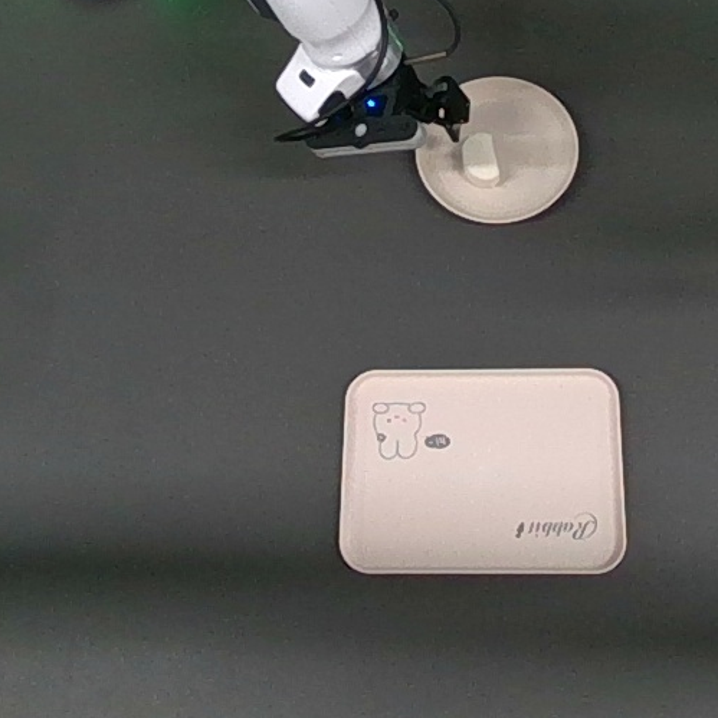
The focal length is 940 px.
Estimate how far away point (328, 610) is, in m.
0.985
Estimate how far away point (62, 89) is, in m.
1.220
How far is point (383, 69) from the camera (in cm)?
89.4
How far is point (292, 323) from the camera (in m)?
1.097
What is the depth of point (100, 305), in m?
1.114
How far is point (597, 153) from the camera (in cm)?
115.4
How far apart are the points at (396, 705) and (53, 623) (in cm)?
37.1
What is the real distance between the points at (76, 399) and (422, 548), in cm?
43.0
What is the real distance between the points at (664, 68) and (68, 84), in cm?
77.0
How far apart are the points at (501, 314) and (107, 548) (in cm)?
50.3
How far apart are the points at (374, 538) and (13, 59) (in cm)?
78.6
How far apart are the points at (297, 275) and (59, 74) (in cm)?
43.4
